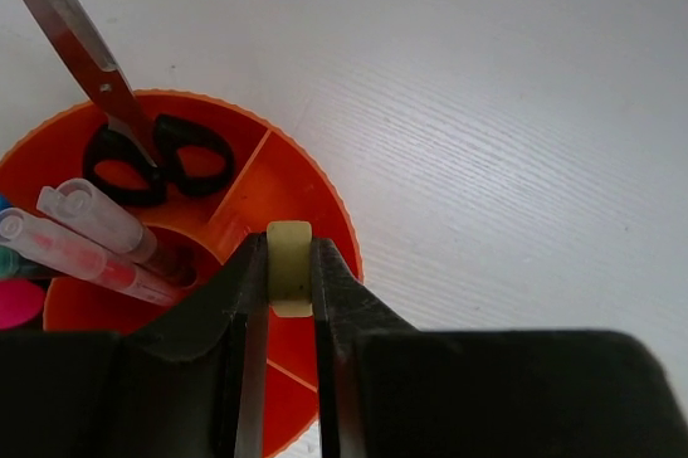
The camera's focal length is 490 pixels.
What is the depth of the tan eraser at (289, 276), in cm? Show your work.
Real size ≈ 2.7 cm
Endpoints: (289, 220), (289, 317)
Size in the image = 317 - 220 = 97 px
Depth = focal length × real size / size in the image = 490 × 2.7 / 97 = 13.6 cm
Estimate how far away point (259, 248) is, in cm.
12.9
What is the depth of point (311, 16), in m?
0.27
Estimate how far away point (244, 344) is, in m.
0.08
